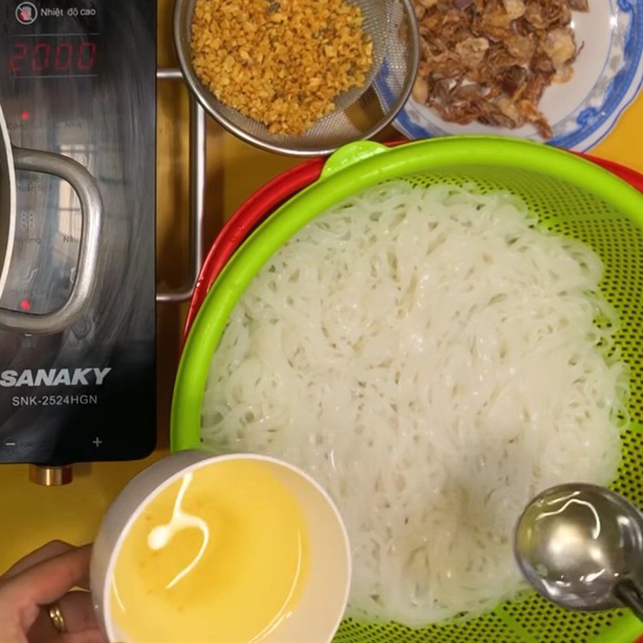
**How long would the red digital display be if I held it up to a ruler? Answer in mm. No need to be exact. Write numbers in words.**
Fifty-six millimetres.

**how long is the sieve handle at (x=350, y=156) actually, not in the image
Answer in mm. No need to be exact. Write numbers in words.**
Thirty-nine millimetres.

